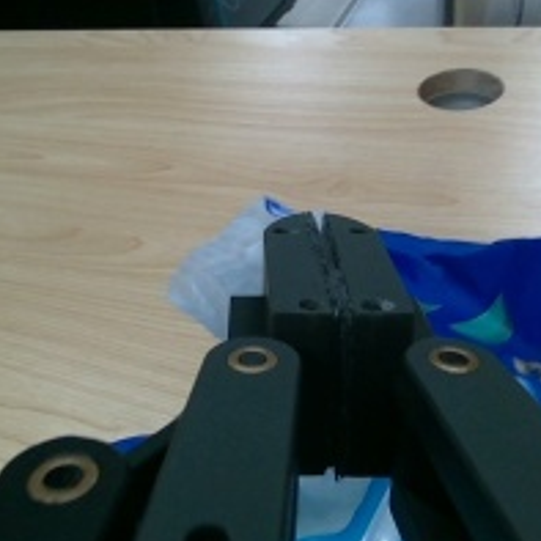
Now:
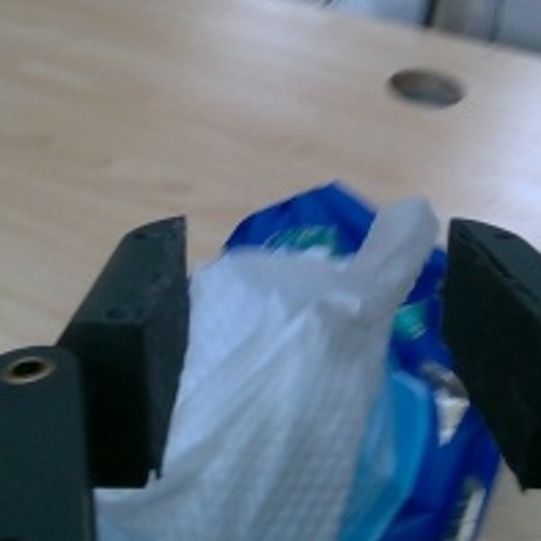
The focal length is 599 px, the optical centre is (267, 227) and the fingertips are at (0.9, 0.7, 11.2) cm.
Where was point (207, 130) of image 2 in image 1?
[233, 186]
